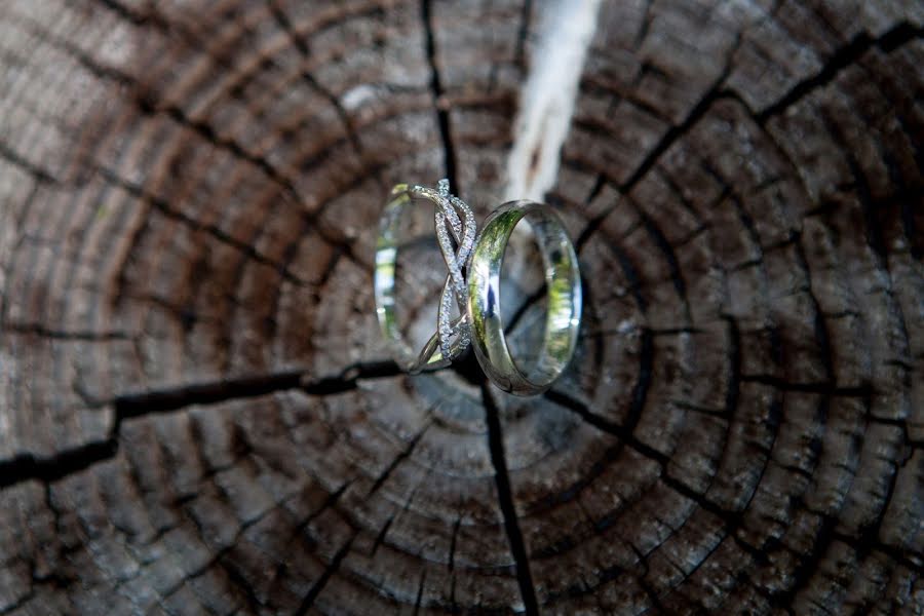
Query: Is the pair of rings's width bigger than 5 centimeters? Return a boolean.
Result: False
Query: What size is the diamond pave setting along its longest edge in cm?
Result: Around 1.9 centimeters long.
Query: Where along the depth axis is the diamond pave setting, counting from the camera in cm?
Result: The diamond pave setting sits about 13.1 centimeters away.
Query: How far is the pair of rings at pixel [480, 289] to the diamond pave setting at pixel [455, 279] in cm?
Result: ~0.3 centimeters
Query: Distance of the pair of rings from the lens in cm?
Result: Somewhere near 13.1 centimeters.
